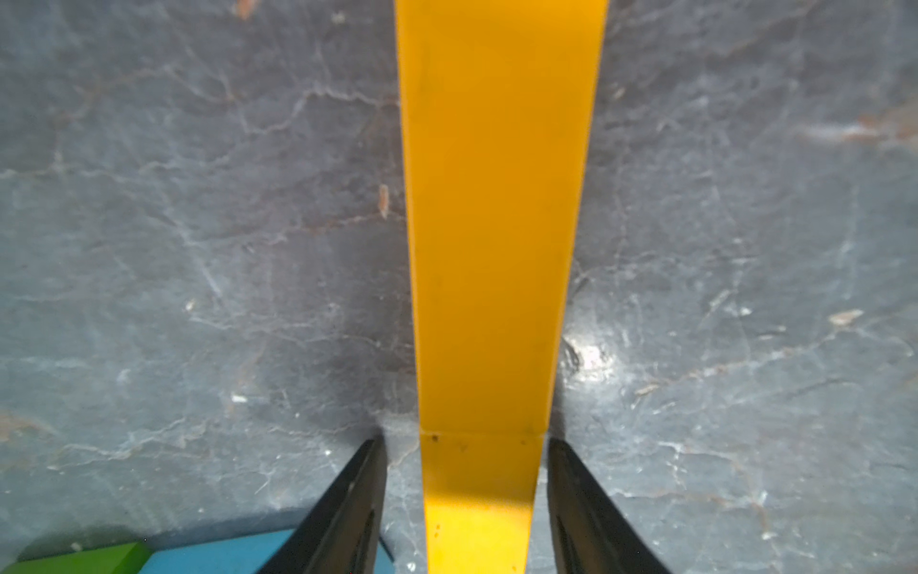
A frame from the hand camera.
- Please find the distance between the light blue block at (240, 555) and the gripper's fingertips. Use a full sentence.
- The separation between the fingertips and the light blue block at (240, 555) measures 8.4 centimeters.
